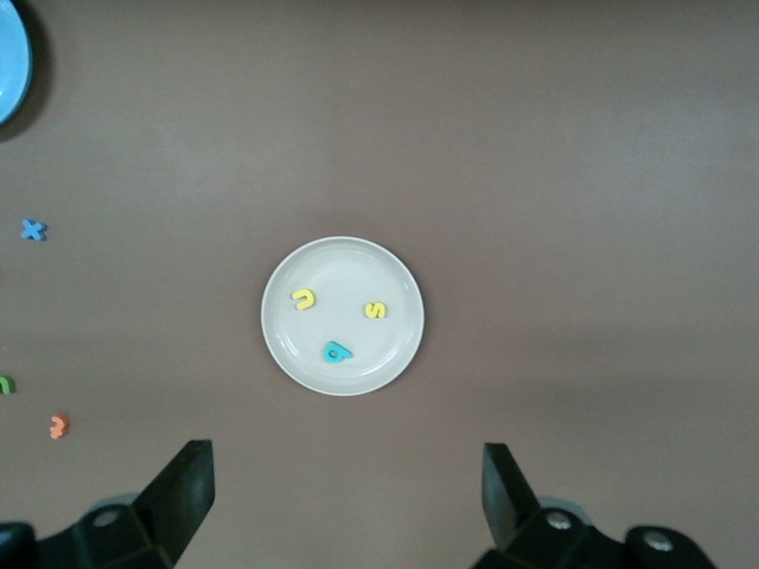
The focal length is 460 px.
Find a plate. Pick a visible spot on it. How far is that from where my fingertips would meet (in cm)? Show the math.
Where the fingertips would meet: at (352, 453), depth ~ 16.4 cm
Plate: at (340, 305), depth ~ 57.9 cm
Ahead = object depth - fingertip depth = 57.9 - 16.4 = 41.5 cm
Right of the fingertips ~ -4.1 cm
Down from the fingertips ~ -3.6 cm
Distance = sqrt(ahead**2 + right**2 + down**2) = sqrt(41.5**2 + (-4.1)**2 + (-3.6)**2) = 41.9 cm
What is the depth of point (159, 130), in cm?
56.1
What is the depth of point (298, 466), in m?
0.61
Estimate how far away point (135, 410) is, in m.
0.61
